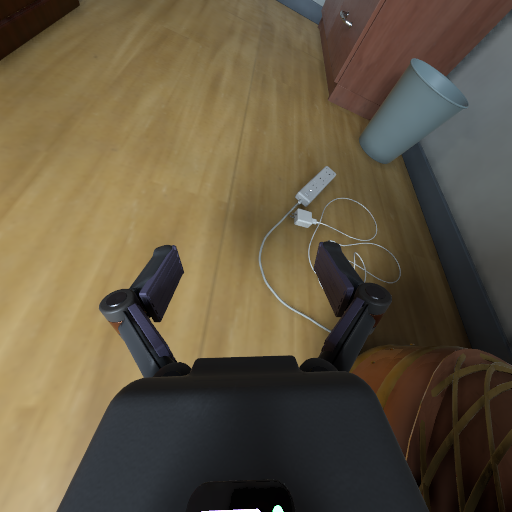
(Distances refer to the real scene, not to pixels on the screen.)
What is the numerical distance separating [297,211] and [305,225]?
4.7cm

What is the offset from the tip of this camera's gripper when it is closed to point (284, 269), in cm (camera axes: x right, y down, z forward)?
(7.8, 3.4, 35.1)

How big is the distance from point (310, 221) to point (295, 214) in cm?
4.7

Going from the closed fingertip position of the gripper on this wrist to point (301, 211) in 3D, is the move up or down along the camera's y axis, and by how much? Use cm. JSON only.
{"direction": "up", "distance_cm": 12.9}

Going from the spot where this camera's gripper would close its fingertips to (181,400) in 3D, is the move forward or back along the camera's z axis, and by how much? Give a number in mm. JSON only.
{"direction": "back", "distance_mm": 90}

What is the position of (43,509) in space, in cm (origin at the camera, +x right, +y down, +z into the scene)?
(-26.8, 32.0, 24.0)

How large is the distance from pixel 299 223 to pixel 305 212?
3.9 centimetres

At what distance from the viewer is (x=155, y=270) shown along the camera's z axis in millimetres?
106

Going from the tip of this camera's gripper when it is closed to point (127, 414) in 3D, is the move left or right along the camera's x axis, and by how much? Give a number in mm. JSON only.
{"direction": "left", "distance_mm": 25}

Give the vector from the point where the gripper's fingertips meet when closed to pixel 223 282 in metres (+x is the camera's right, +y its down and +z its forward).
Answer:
(-0.067, 0.059, 0.289)

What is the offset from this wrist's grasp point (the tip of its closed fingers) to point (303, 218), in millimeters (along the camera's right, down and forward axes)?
(141, -108, 405)

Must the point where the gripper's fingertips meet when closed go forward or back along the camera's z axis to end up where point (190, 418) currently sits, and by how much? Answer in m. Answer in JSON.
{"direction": "back", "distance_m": 0.093}

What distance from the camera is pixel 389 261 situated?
62.6 cm

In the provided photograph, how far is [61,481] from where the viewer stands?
9.94 inches

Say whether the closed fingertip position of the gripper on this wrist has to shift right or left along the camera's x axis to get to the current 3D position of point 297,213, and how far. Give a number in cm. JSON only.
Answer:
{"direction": "right", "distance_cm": 12.5}

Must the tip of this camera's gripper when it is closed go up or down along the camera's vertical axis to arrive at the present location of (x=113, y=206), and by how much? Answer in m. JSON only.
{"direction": "up", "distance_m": 0.109}

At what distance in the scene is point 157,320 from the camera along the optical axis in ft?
0.346

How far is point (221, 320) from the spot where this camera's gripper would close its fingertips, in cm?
29.6

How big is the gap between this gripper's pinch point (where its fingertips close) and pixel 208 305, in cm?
29.5

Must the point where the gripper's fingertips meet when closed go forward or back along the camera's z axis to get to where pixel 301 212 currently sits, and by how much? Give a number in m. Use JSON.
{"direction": "forward", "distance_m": 0.412}
